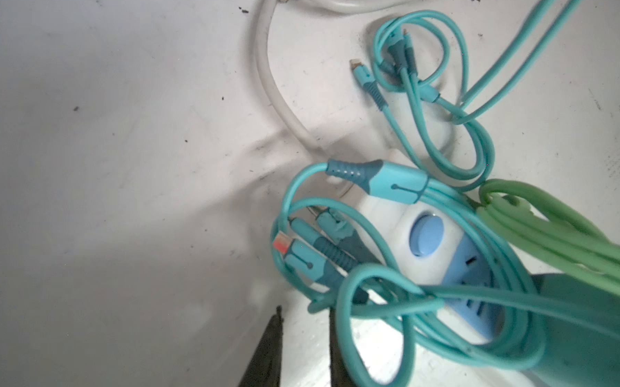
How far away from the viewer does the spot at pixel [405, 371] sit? approximately 2.7 in
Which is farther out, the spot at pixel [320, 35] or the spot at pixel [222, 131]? the spot at pixel [320, 35]
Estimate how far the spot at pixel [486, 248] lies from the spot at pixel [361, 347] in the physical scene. approximately 3.0 in
